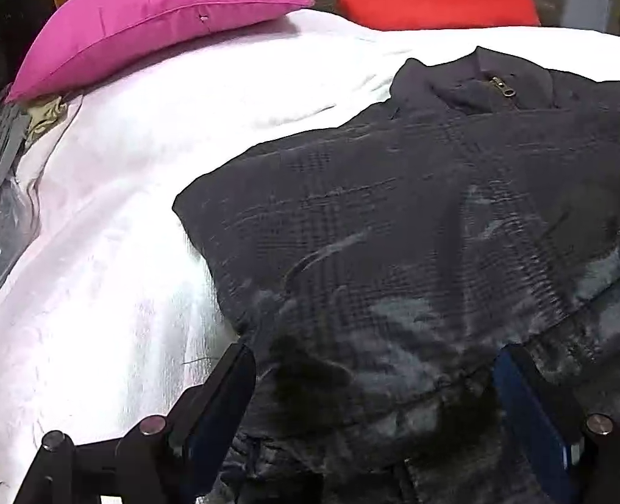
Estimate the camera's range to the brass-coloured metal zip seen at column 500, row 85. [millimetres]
275mm

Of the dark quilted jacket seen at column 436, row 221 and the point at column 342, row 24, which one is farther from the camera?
The point at column 342, row 24

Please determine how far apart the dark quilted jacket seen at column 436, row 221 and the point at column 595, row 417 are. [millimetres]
111mm

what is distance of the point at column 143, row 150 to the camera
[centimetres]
39.8cm

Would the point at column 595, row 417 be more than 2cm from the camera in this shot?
Yes

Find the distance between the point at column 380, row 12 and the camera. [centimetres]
53.5cm

